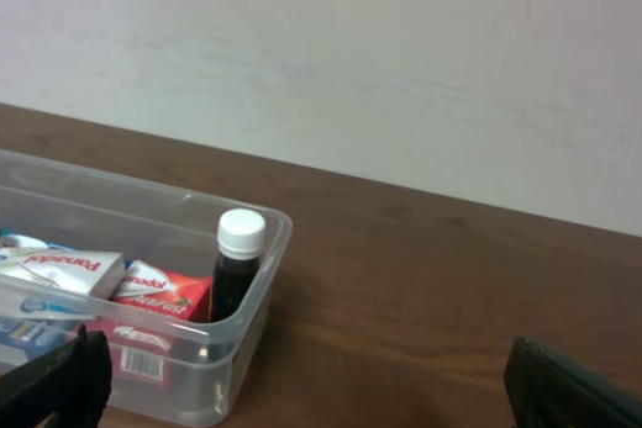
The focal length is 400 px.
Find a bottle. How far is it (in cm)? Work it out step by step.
Position in the image: (241, 226)
Edge pixels: (216, 264), (258, 268)
Size in pixels = √((258 − 216)² + (268 − 264)²) = 42 px
True size ≈ 2.7 cm
Distance from the camera = focal length × true size ÷ size in pixels = 400 × 2.7 ÷ 42 = 25.7 cm
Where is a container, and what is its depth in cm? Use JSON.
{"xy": [87, 209], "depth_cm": 34.2}
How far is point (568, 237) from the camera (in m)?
0.540
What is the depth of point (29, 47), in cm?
64.8
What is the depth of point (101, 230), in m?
0.349
